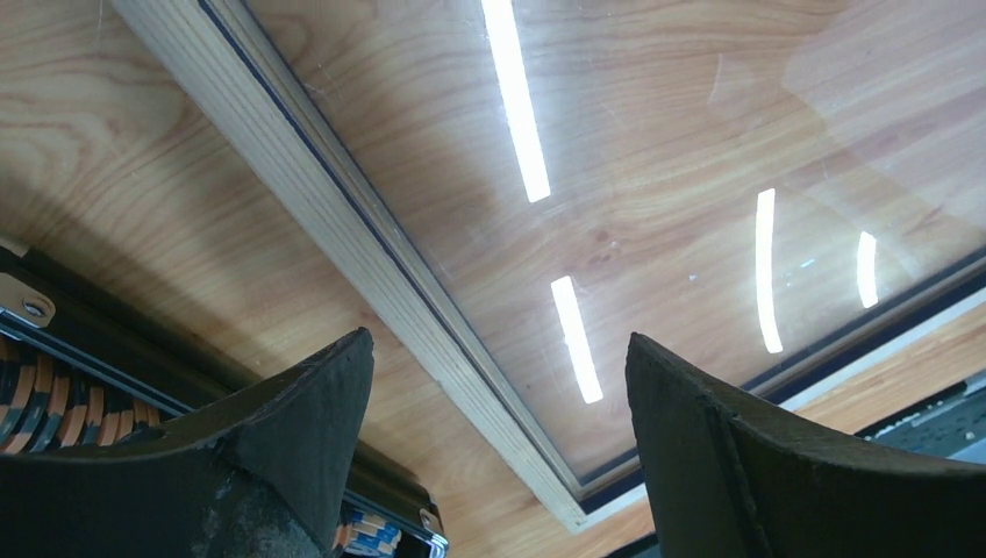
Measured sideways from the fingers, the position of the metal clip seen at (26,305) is 11.1 cm left.
